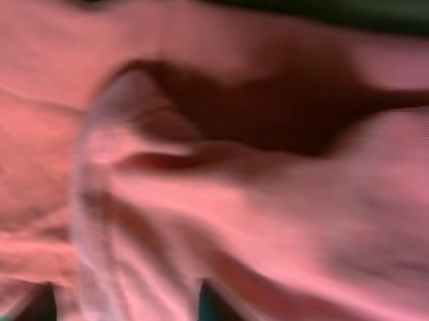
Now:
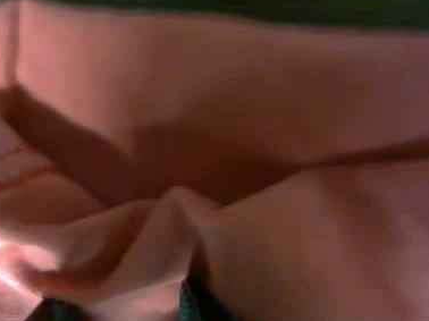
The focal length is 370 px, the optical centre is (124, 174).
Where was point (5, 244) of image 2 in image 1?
[145, 146]
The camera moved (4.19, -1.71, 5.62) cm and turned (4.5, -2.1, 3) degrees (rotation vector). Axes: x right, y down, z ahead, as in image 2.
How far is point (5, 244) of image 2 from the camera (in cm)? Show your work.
Match in image 1: (145, 146)
Lens distortion: small
Corrected for the turn = (145, 146) rotated by (-4.5, 2.1, -3) degrees = (158, 174)
Shift in x = 158 - 5 = 153 px
Pixels from centre = 158 - 124 = 34 px
Depth = (focal length * move right - pixels from centre * move ahead) / shift = (370 * 4.19 - 34 * 5.62) / 153 = (1550.3 - 191.08) / 153 = 1359.22 / 153 = 8.9 cm
